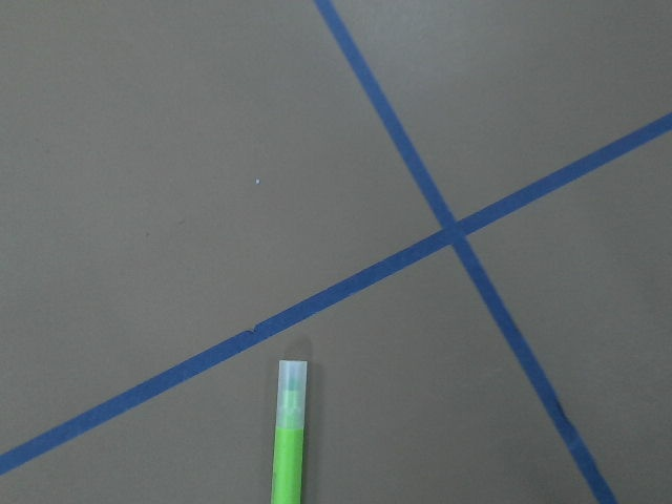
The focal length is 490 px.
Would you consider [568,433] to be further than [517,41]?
No

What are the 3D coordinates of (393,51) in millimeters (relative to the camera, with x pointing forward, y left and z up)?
(314, -37, 130)

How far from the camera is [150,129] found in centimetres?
30.2

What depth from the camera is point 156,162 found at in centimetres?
29.8

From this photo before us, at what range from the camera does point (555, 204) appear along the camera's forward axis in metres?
0.300

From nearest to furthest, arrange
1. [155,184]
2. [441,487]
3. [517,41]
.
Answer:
1. [441,487]
2. [155,184]
3. [517,41]

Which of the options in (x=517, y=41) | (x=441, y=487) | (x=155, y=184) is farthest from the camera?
(x=517, y=41)

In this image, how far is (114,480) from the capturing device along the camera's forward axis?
0.268 metres

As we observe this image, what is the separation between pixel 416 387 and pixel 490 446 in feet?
0.172

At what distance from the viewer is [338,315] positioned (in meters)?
0.285

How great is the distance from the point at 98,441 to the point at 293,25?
27.7cm

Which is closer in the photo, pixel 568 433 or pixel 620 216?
pixel 568 433

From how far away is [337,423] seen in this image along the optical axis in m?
0.275

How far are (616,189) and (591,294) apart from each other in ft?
0.226

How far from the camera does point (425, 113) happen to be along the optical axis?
1.009 feet

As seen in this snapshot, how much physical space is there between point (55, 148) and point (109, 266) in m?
0.082

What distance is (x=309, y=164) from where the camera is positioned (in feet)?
0.985

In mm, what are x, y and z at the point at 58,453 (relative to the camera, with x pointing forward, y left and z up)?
(270, 154, -111)

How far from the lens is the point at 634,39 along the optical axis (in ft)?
1.051

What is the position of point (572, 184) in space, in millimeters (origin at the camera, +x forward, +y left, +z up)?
(302, -147, 43)

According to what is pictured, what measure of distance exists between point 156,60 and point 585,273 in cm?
29.7

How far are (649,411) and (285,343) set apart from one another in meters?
0.214

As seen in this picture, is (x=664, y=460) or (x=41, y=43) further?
(x=41, y=43)
